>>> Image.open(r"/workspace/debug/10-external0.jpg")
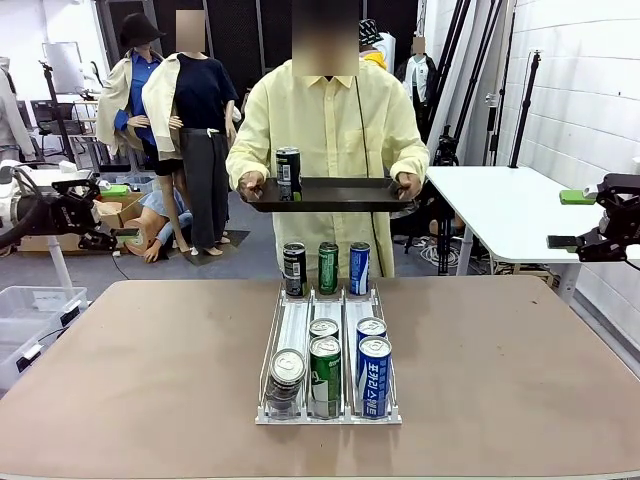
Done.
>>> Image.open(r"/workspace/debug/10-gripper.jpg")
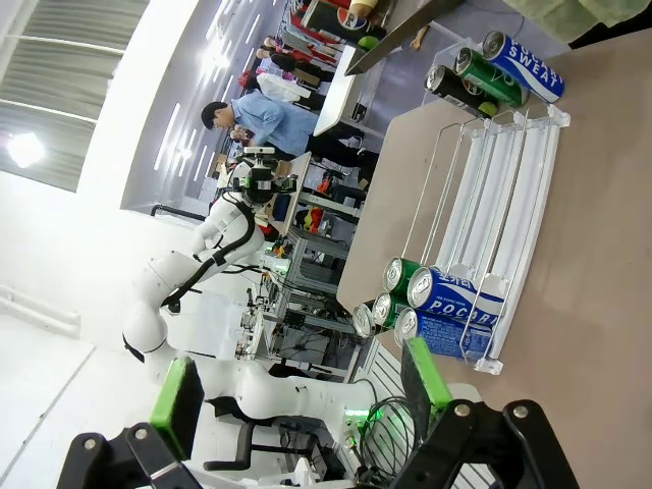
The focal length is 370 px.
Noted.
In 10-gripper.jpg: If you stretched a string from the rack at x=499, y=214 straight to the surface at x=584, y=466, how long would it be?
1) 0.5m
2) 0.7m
1)
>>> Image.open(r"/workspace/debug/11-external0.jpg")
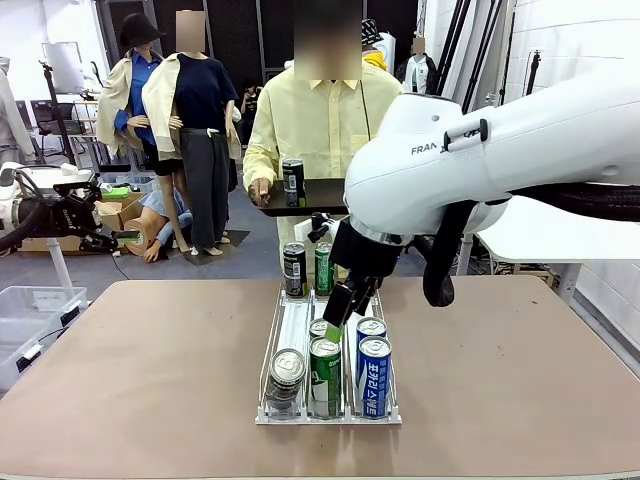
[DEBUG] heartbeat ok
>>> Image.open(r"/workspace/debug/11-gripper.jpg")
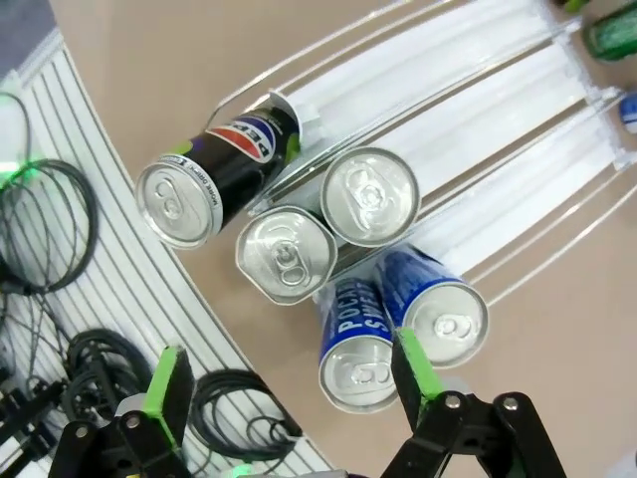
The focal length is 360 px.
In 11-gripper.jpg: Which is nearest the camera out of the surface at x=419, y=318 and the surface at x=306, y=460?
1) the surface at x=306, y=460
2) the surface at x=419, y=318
2)
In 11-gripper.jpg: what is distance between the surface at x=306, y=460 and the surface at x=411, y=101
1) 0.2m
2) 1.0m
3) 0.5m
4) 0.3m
3)
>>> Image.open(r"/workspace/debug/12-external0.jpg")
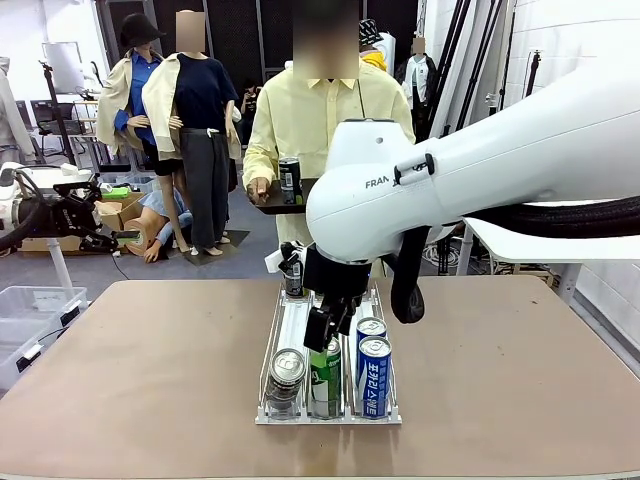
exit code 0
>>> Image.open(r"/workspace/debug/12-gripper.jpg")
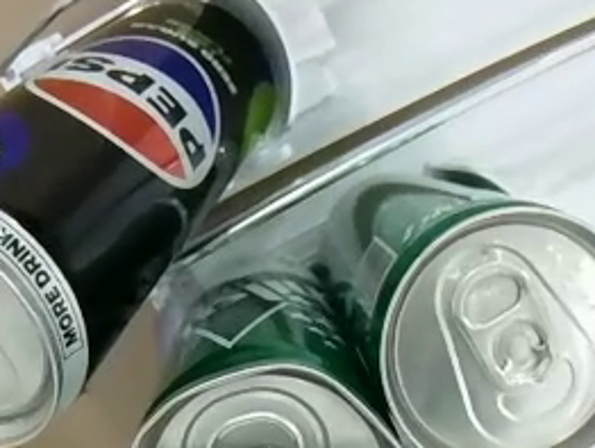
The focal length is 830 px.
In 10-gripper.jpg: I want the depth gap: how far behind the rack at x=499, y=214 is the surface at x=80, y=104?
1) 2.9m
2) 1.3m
1)
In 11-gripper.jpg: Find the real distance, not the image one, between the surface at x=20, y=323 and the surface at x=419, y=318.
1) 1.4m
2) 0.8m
2)
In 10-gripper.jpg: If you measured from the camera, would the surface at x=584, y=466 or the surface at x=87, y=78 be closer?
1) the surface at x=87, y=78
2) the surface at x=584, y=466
2)
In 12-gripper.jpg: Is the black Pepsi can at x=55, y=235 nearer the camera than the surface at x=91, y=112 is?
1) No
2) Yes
2)
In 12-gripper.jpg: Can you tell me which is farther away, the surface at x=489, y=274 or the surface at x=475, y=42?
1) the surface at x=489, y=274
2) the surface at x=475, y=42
2)
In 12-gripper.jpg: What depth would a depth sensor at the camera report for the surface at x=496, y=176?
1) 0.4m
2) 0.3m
2)
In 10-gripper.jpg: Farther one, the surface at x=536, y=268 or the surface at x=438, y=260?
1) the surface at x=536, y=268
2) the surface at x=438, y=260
2)
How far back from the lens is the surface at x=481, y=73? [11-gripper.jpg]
0.3m.
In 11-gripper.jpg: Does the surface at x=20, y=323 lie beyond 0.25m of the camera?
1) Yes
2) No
1)
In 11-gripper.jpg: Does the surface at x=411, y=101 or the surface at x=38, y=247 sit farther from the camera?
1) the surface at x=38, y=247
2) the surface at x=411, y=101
1)
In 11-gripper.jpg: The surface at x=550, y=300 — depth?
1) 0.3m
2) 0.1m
1)
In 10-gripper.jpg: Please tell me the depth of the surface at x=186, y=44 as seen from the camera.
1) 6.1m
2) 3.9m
2)
